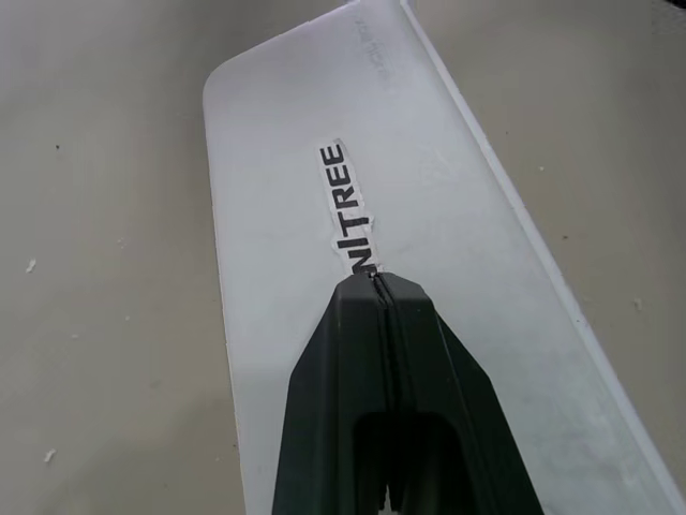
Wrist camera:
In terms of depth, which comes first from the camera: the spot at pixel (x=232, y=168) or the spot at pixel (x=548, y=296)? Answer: The spot at pixel (x=548, y=296).
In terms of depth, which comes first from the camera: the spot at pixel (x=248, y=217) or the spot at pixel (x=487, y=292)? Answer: The spot at pixel (x=487, y=292).
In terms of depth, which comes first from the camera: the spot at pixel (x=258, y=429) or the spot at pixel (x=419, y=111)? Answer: The spot at pixel (x=258, y=429).
